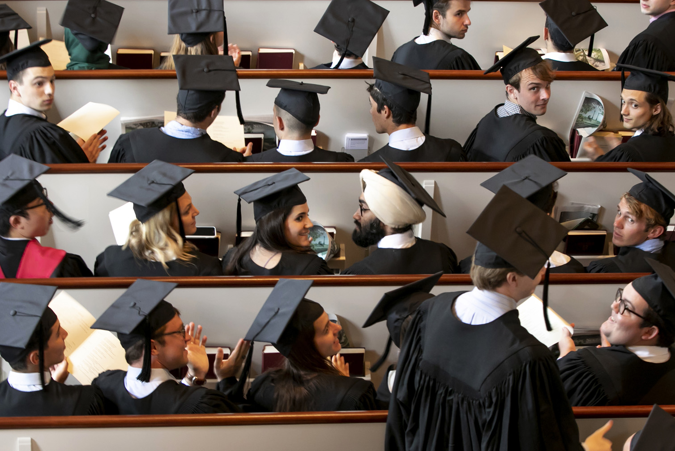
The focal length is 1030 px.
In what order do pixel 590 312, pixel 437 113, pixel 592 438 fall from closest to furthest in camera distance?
pixel 592 438 → pixel 590 312 → pixel 437 113

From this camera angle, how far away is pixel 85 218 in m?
4.70

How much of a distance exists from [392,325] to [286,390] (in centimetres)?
54

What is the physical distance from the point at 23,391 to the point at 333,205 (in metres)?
1.84

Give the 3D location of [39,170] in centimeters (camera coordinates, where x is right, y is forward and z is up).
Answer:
(-121, 421, 22)

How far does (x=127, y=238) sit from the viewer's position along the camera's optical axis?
432 centimetres

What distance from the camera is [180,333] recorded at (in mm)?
3573

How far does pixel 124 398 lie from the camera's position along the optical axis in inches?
139

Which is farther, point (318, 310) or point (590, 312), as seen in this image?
point (590, 312)

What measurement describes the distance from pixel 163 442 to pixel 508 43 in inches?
154

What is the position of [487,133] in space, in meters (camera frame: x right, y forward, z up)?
(0.77, 5.31, 0.47)

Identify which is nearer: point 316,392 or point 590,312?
point 316,392

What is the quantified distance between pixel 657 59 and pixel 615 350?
9.30ft

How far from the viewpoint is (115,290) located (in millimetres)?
4002

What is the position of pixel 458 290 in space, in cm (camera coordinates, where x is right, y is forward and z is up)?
(48, 407, -26)

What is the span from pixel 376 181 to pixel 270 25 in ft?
7.81

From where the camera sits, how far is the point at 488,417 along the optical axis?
311 cm

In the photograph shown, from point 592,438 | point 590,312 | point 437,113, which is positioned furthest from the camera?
point 437,113

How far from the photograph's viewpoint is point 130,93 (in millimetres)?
5423

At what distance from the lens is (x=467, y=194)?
15.9 feet

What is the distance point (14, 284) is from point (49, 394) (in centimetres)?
44

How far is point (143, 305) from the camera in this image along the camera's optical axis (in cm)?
353
